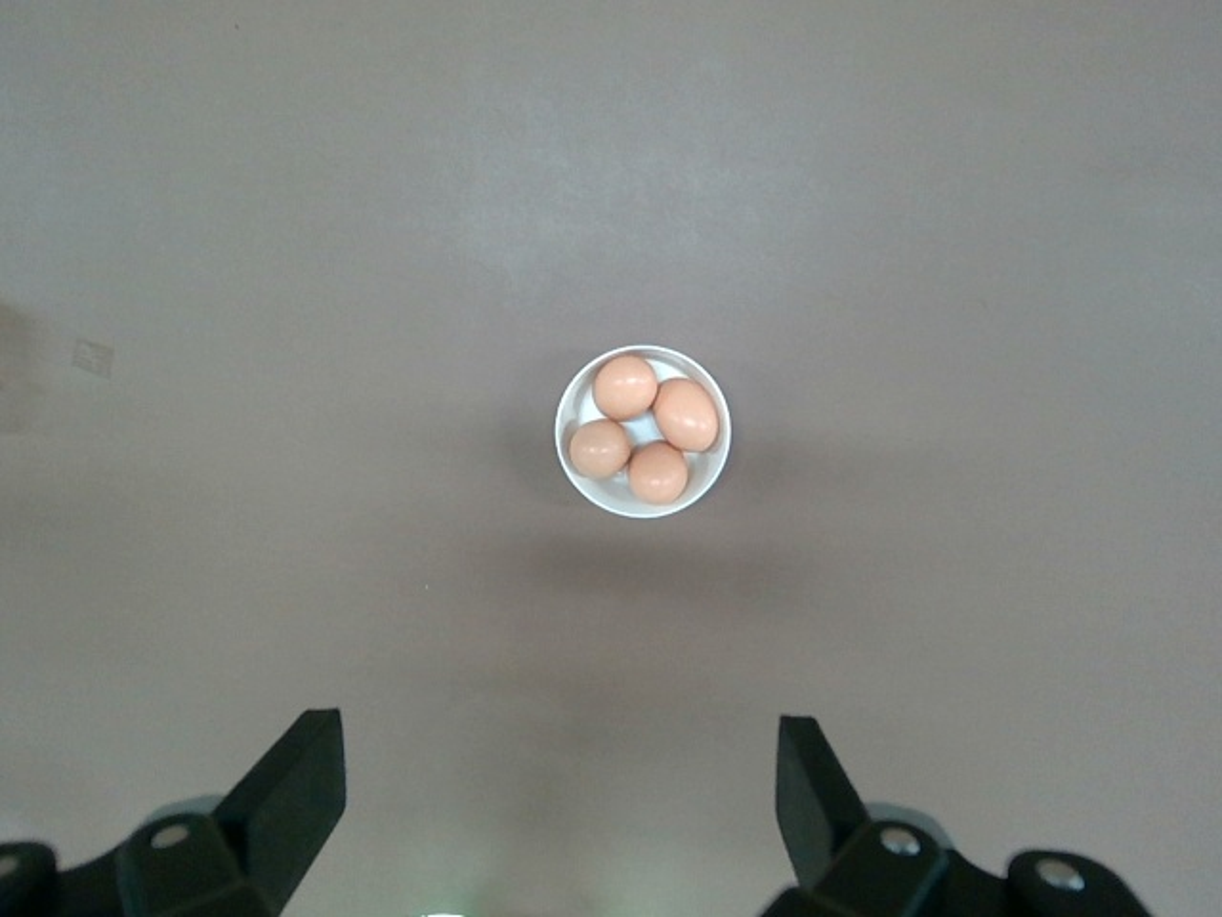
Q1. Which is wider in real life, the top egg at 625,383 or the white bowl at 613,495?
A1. The white bowl.

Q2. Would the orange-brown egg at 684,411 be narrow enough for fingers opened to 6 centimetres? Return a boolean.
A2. True

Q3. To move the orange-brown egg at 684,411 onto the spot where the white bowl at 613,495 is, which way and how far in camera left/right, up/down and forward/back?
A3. Left by 4.8 centimetres, down by 5.8 centimetres, forward by 2.0 centimetres.

